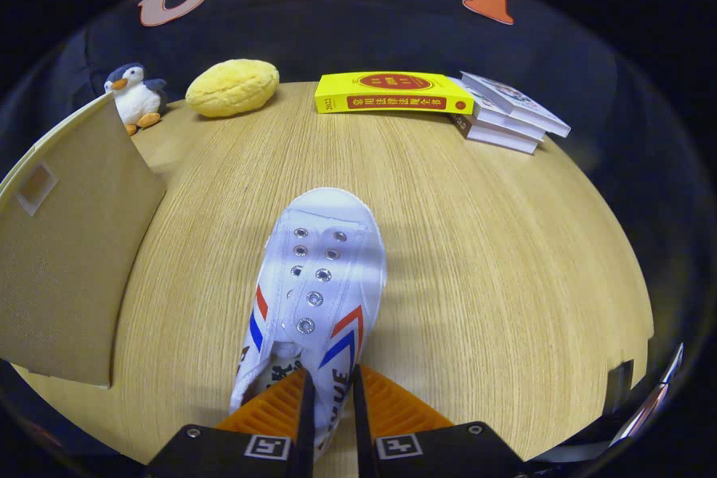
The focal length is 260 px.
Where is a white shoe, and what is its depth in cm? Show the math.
Position in the image: (321, 285)
Edges: (252, 304), (368, 335)
Size in the image = sqrt((368 - 252)^2 + (335 - 304)^2) = 120 px
Actual size ≈ 6.7 cm
Distance from the camera = focal length * actual size / size in the image = 260 * 6.7 / 120 = 14.5 cm
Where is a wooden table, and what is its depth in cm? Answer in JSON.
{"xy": [493, 269], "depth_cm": 21.4}
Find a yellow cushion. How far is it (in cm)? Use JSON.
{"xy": [232, 87], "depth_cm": 29.8}
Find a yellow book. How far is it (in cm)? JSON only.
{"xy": [392, 94], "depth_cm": 31.0}
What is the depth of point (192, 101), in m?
0.307
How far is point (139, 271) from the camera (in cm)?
20.8
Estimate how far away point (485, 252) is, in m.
0.223
